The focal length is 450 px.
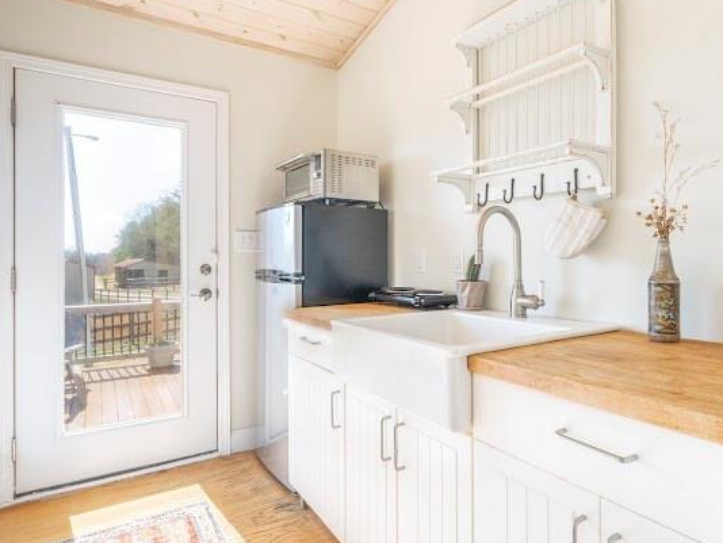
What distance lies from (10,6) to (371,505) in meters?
2.63

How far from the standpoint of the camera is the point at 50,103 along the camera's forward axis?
7.05 ft

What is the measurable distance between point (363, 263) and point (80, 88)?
1645mm

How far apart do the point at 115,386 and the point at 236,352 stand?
622 mm

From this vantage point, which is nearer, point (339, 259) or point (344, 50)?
point (339, 259)

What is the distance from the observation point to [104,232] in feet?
7.51

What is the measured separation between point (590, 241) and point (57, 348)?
93.2 inches

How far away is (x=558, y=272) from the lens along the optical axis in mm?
1622

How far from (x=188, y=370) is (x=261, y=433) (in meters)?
0.53

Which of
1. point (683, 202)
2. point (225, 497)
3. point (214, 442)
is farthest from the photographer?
point (214, 442)

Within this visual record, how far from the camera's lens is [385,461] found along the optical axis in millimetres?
1402

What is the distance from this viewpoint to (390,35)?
2.44 metres

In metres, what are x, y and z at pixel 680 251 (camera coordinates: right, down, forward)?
(0.91, -0.06, 1.29)

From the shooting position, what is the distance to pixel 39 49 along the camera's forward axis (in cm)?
212

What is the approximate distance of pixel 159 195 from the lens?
2418mm

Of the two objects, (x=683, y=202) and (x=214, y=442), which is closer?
(x=683, y=202)

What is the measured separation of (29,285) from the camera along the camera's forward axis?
2.12m

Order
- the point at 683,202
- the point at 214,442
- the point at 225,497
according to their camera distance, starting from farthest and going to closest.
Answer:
the point at 214,442, the point at 225,497, the point at 683,202

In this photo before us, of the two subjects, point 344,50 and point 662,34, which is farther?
point 344,50

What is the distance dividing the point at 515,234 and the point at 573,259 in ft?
0.69

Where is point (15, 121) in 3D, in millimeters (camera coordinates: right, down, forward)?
(-1595, -694, 2073)

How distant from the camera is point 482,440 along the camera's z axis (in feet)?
3.52

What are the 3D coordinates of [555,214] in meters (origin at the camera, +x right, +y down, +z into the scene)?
(0.70, -0.20, 1.62)
